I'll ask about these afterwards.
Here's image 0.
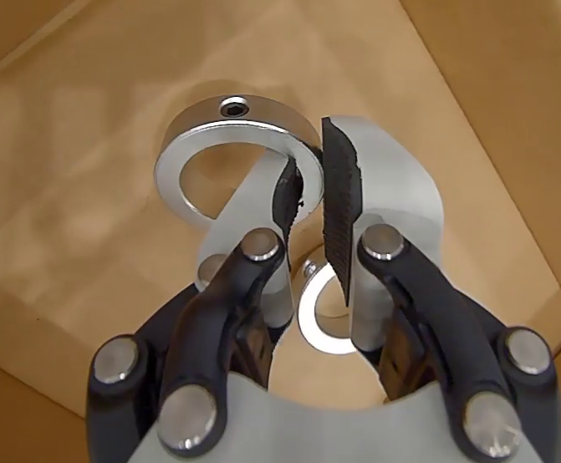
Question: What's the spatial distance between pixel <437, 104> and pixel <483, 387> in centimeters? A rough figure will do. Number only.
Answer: 13

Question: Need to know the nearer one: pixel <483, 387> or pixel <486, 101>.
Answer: pixel <483, 387>

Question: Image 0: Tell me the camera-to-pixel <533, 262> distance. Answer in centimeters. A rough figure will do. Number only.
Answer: 22

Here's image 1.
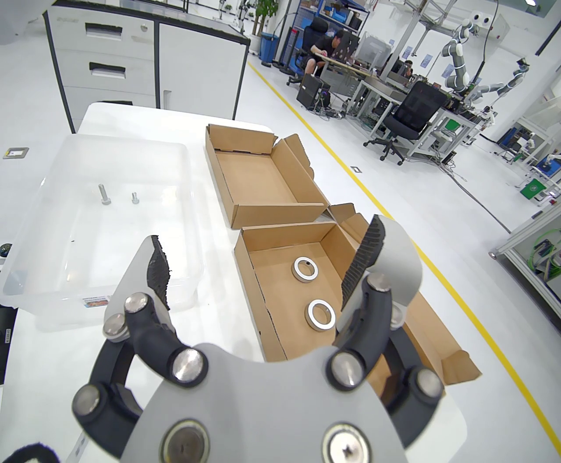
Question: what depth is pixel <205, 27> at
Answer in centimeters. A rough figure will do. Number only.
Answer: 80

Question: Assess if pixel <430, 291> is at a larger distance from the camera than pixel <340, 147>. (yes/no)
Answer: no

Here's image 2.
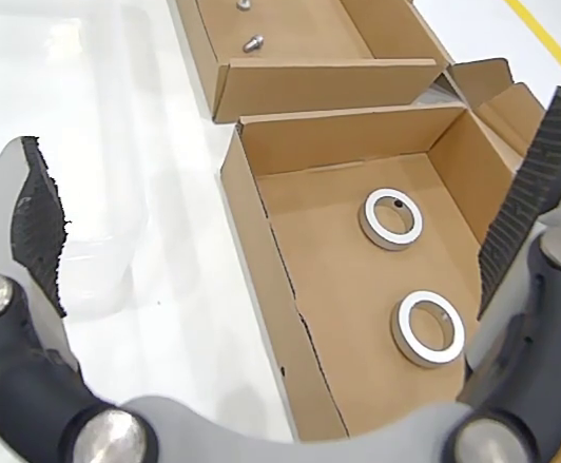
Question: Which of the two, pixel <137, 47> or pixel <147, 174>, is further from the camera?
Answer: pixel <137, 47>

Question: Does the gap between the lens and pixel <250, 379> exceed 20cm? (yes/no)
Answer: yes

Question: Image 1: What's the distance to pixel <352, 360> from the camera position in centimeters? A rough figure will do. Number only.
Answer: 6

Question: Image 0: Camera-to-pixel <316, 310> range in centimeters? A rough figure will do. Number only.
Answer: 17

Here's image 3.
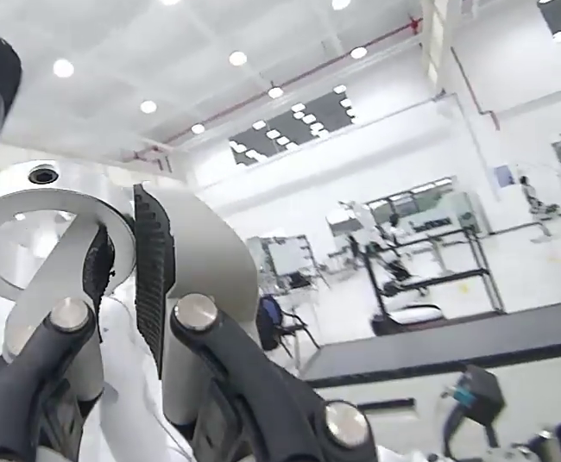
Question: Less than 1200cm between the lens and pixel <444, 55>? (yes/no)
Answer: yes

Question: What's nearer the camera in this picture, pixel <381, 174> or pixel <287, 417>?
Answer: pixel <287, 417>

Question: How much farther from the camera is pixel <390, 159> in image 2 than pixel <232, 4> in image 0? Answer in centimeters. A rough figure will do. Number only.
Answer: 33

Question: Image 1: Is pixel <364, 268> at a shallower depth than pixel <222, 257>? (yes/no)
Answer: yes

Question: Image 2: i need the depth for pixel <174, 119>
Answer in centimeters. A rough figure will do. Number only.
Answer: 42

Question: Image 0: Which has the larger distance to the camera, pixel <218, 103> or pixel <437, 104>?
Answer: pixel <437, 104>

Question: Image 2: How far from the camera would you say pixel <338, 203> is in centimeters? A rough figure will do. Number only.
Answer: 42

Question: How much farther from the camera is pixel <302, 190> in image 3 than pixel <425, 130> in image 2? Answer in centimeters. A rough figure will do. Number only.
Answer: 735

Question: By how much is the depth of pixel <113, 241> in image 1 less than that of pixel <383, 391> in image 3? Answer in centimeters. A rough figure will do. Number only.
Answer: 71

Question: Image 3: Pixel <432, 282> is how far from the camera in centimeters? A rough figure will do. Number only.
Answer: 577

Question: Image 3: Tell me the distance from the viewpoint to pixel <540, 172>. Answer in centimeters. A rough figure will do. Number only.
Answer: 664

